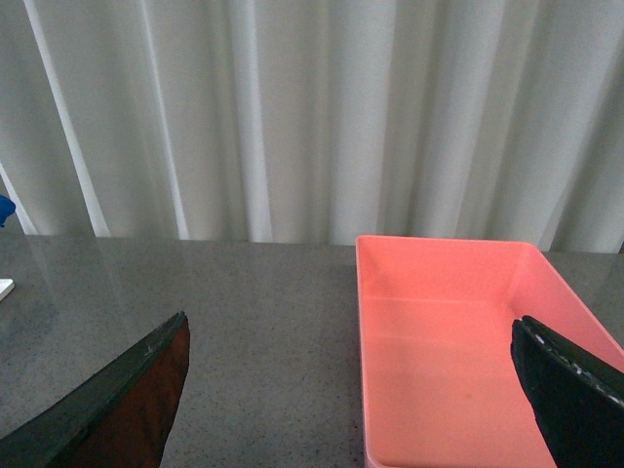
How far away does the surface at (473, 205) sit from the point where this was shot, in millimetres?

685 millimetres

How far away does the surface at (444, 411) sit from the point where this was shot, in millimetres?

406 millimetres

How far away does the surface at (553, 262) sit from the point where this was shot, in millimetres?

676 millimetres

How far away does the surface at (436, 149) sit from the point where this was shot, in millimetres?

638 millimetres

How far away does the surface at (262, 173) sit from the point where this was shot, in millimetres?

657 millimetres

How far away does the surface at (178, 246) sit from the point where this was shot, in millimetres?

728 millimetres

